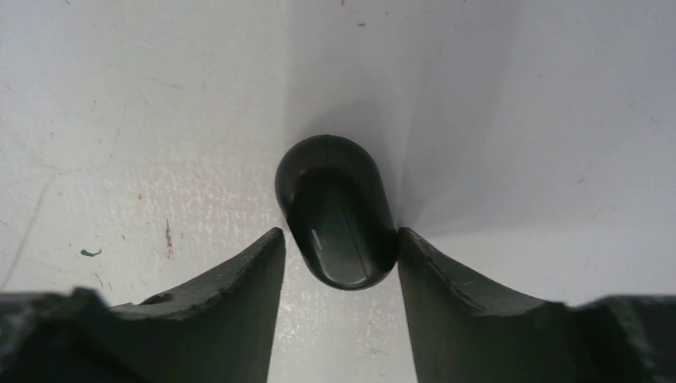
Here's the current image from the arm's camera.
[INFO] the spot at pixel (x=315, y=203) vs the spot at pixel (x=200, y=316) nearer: the spot at pixel (x=200, y=316)
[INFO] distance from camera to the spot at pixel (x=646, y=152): 5in
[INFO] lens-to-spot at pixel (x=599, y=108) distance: 5in
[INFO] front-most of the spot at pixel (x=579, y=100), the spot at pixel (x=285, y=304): the spot at pixel (x=579, y=100)
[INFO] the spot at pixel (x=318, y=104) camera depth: 5in
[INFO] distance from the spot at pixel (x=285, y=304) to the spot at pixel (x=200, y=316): 5in
